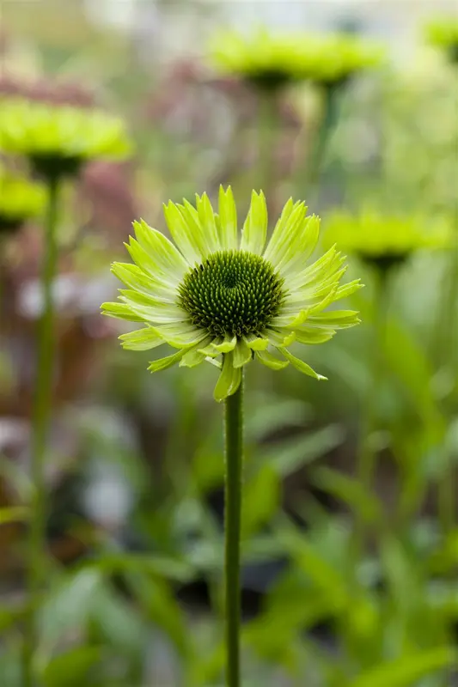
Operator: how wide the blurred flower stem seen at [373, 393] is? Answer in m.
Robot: 0.007 m
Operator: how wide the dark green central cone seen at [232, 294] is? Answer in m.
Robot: 0.036 m
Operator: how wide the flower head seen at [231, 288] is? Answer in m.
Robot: 0.088 m
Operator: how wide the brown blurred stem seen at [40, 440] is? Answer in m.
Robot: 0.005 m
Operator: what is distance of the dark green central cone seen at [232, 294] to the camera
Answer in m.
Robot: 0.413 m
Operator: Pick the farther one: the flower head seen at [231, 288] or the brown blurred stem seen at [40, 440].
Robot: the brown blurred stem
